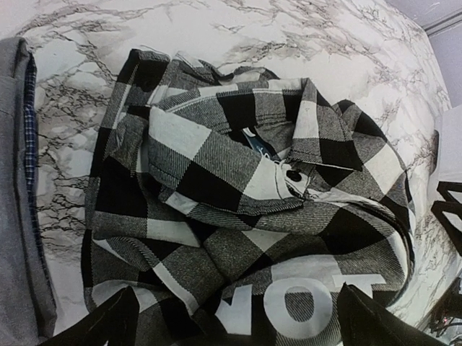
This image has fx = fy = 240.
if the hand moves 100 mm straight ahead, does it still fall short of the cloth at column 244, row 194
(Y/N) N
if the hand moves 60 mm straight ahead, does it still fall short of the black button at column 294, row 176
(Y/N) Y
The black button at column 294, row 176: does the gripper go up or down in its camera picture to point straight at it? up
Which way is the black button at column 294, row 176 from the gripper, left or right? right
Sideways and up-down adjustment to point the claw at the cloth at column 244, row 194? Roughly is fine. right 4 mm and up 14 mm
